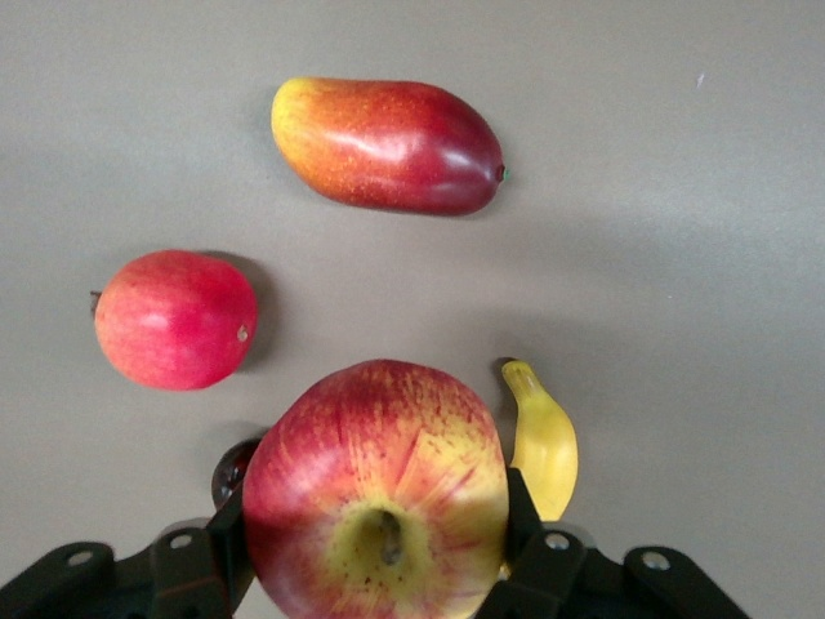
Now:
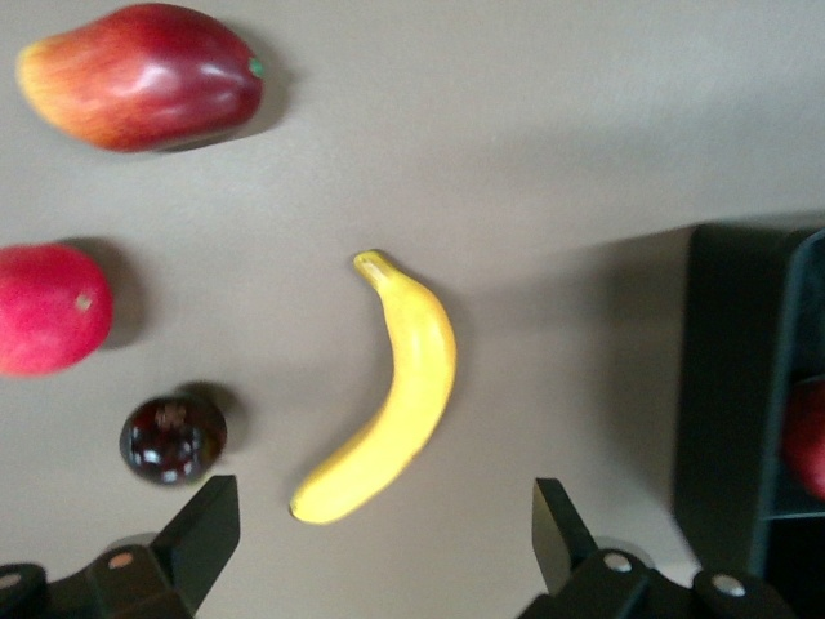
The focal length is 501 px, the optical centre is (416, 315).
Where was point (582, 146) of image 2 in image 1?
[748, 331]
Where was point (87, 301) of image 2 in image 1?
[244, 333]
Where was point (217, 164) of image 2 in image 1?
[407, 233]
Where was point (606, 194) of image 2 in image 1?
[753, 379]
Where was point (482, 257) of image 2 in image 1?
[620, 399]
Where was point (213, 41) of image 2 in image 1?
[481, 142]
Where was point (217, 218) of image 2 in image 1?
[384, 282]
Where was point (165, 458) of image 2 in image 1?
hidden
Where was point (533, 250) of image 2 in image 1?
[667, 407]
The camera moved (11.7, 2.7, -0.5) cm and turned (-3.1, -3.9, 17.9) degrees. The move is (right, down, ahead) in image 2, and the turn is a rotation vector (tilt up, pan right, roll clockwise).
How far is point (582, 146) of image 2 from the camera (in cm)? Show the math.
Match in image 1: (748, 331)
Lens distortion: small
Corrected for the turn = (748, 331) rotated by (3.1, 3.9, -17.9) degrees = (785, 190)
Disparity in x = 785 - 582 = 203 px
Pixels from centre = 785 - 416 = 369 px
Depth = (focal length * move right - pixels from centre * move ahead) / disparity = (501 * 11.7 - 369 * (-0.5)) / 203 = (5861.7 - (-184.5)) / 203 = 6046.2 / 203 = 29.8 cm
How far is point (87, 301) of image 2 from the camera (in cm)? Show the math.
Match in image 1: (244, 333)
Lens distortion: small
Corrected for the turn = (244, 333) rotated by (3.1, 3.9, -17.9) degrees = (291, 352)
Disparity in x = 291 - 87 = 204 px
Pixels from centre = 291 - 416 = -125 px
Depth = (focal length * move right - pixels from centre * move ahead) / disparity = (501 * 11.7 - (-125) * (-0.5)) / 204 = (5861.7 - 62.5) / 204 = 5799.2 / 204 = 28.4 cm
